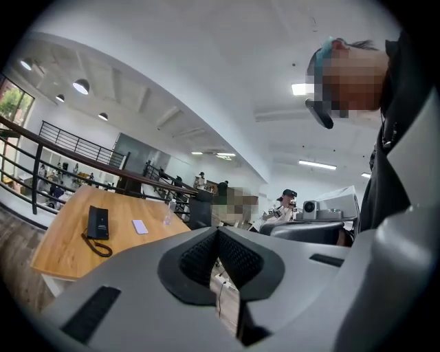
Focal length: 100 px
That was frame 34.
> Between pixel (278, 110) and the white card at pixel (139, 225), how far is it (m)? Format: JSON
{"value_m": 3.33}
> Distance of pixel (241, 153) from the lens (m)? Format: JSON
{"value_m": 2.47}
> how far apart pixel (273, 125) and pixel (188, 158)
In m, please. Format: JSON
{"value_m": 5.19}
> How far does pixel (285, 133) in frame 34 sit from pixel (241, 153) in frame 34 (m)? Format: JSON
{"value_m": 1.77}
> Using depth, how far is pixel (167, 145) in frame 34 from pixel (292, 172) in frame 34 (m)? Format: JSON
{"value_m": 7.11}
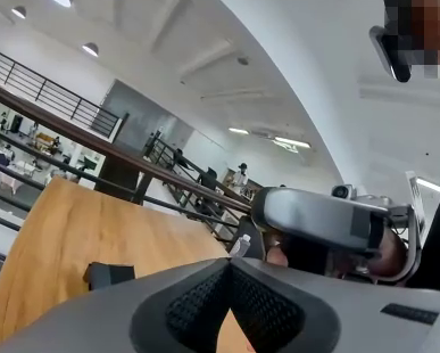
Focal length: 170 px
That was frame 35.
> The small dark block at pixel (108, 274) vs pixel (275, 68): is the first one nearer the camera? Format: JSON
{"value": true}
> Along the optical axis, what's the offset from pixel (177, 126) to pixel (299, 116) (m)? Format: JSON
{"value_m": -4.81}
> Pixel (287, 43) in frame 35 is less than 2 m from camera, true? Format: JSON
{"value": true}
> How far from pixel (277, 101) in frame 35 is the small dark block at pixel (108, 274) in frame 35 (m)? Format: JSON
{"value_m": 4.62}
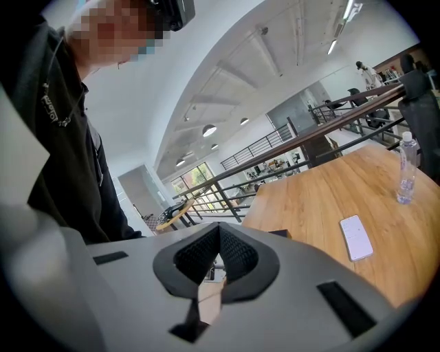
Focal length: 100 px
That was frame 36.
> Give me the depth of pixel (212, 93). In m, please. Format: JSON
{"value_m": 3.56}
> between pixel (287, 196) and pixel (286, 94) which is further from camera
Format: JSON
{"value": "pixel (286, 94)"}
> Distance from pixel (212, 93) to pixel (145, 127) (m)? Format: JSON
{"value_m": 2.92}
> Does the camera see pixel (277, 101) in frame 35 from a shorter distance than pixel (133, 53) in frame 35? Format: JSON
{"value": true}
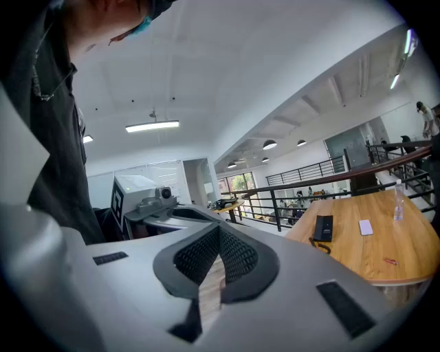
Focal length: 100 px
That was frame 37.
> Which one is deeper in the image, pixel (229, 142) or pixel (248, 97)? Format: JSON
{"value": "pixel (229, 142)"}
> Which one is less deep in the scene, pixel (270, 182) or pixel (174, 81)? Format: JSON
{"value": "pixel (174, 81)"}
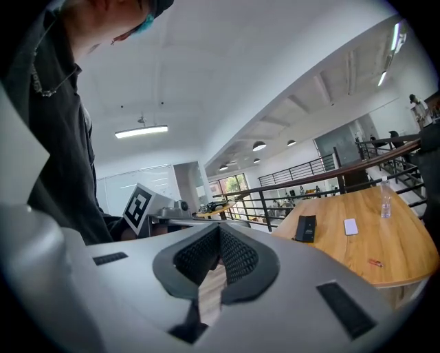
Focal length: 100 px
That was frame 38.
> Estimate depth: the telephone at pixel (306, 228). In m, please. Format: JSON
{"value_m": 0.51}
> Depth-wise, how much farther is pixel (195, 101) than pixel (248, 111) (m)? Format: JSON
{"value_m": 0.95}
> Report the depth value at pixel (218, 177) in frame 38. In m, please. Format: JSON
{"value_m": 7.16}
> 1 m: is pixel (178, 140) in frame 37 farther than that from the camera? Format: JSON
{"value": true}
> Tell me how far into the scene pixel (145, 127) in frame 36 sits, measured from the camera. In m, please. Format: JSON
{"value_m": 2.21}
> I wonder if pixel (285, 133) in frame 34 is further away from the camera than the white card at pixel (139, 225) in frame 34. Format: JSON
{"value": true}
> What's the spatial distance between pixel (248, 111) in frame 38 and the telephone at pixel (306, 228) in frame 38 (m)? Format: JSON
{"value_m": 1.86}
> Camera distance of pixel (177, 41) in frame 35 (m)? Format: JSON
{"value_m": 3.91}
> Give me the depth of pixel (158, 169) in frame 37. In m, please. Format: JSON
{"value_m": 2.96}
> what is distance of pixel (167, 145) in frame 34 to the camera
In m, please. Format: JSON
{"value_m": 6.13}
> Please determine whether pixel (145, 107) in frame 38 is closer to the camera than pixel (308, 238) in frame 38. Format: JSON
{"value": false}
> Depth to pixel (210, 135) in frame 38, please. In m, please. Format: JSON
{"value_m": 3.09}
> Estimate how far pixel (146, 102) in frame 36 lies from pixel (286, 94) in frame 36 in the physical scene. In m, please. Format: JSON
{"value_m": 6.14}
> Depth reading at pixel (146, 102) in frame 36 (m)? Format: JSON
{"value_m": 1.72}
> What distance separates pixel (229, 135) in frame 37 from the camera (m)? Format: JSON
{"value_m": 2.63}
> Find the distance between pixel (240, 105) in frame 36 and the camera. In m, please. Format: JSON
{"value_m": 5.55}
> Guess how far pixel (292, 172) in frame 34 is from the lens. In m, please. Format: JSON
{"value_m": 4.00}
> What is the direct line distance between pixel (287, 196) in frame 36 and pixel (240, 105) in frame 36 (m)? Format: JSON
{"value_m": 6.55}
